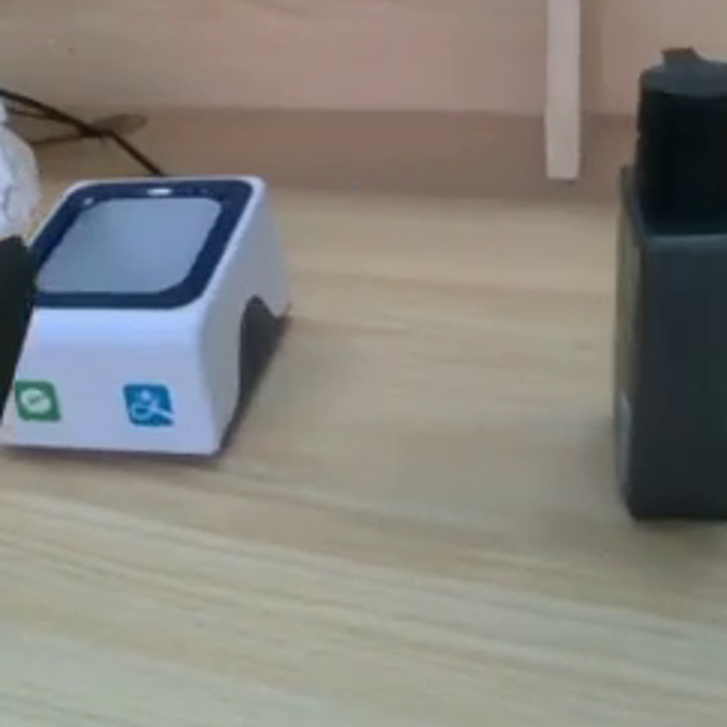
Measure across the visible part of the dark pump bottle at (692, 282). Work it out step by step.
Real span: about 14.2 cm
Edges: (686, 519), (698, 57)
Span in pixels = sqrt((698 - 686)^2 + (519 - 57)^2) = 462 px
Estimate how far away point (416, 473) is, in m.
0.347
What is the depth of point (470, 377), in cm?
39.2
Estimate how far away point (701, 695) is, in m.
0.261
